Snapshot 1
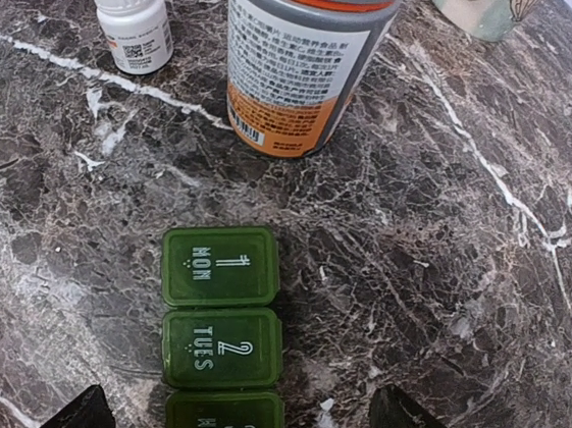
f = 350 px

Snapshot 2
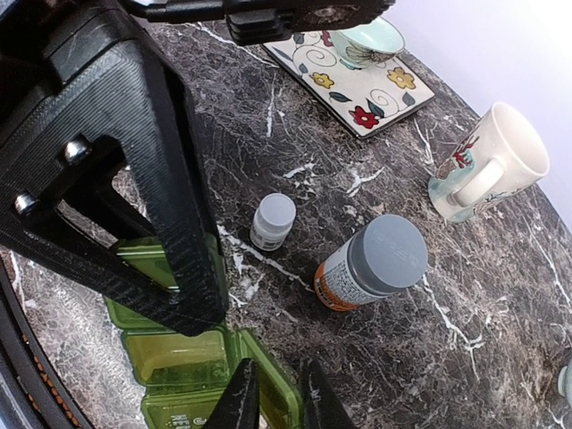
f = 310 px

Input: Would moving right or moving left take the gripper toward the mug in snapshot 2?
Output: right
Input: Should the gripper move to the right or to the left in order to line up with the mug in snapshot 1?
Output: right
